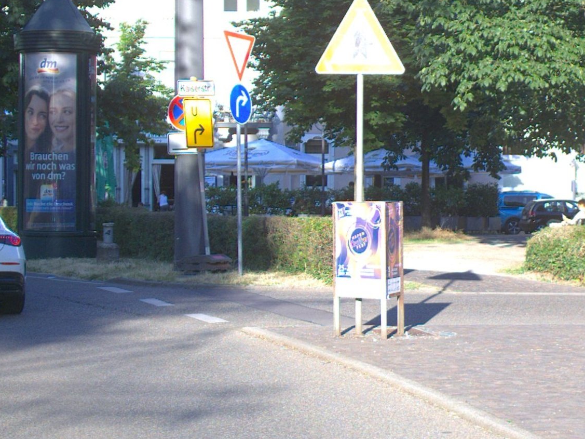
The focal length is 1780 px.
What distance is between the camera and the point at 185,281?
87.3ft

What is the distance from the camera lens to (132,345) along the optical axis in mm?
17663

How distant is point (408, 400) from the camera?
12845 mm

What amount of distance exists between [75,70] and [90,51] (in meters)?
0.45

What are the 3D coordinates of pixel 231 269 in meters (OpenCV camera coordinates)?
(-0.90, 0.74, 26.59)

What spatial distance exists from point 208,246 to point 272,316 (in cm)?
651

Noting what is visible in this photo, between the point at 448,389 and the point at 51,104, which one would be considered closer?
the point at 448,389

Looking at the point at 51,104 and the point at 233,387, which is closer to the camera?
the point at 233,387

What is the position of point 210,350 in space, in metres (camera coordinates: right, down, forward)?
(-0.77, 1.24, 16.88)

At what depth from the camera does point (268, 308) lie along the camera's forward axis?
73.0 feet

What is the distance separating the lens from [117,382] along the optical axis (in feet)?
47.0

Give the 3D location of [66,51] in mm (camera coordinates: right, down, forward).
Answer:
(-4340, -3206, 34387)

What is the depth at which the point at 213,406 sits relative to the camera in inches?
497

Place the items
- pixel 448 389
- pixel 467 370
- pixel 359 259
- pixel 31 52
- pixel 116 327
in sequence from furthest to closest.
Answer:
1. pixel 31 52
2. pixel 359 259
3. pixel 116 327
4. pixel 467 370
5. pixel 448 389

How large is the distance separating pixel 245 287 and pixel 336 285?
1322 millimetres

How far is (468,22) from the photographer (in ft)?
103

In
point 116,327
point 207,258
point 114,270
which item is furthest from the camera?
point 114,270

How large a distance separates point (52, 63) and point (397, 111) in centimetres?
1007

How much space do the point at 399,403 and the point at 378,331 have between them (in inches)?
226

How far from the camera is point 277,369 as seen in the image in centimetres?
1509

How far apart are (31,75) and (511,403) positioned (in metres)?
26.3

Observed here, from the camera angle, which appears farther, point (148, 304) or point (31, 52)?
point (31, 52)

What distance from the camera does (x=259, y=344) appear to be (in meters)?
17.4
